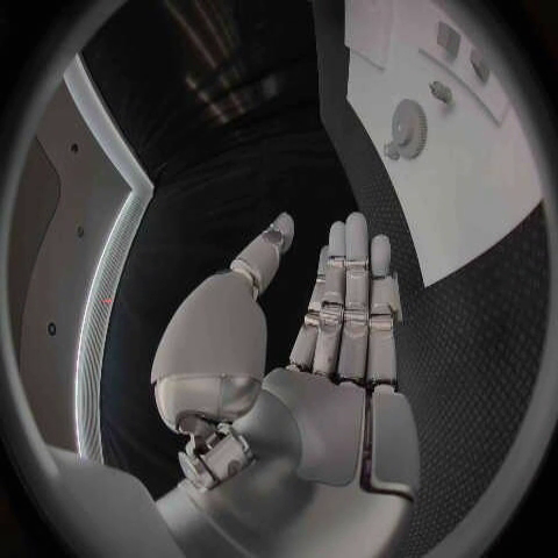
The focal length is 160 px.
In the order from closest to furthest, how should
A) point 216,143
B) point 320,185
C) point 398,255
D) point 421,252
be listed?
point 421,252 < point 398,255 < point 320,185 < point 216,143

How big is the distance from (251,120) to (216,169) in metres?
0.502

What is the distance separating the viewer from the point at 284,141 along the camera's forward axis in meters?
1.122

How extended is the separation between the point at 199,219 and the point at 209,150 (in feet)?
2.339

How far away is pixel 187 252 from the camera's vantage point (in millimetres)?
951

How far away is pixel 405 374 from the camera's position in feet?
0.603

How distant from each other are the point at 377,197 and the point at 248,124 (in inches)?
58.92

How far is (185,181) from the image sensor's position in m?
1.201

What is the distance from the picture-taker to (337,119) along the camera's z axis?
12.73 inches

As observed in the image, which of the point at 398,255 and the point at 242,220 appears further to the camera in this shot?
the point at 242,220

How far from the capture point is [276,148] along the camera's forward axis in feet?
3.643

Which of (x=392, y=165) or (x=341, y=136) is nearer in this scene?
(x=392, y=165)

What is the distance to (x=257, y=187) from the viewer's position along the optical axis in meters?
1.012

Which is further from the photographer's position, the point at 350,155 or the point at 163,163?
the point at 163,163

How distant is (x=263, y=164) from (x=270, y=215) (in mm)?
419

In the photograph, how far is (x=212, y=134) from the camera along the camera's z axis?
46.70 inches

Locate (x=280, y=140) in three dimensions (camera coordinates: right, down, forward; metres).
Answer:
(-0.006, -0.934, 1.132)

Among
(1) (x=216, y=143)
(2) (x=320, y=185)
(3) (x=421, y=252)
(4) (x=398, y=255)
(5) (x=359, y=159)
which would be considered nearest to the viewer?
(3) (x=421, y=252)

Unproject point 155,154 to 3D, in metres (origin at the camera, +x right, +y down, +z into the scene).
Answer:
(-1.329, -1.058, 1.146)

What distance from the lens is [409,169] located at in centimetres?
13.2

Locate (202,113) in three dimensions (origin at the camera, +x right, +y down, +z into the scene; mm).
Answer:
(-664, -1125, 957)

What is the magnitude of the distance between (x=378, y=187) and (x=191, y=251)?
3.461 ft

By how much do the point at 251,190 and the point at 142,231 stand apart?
1.138 metres
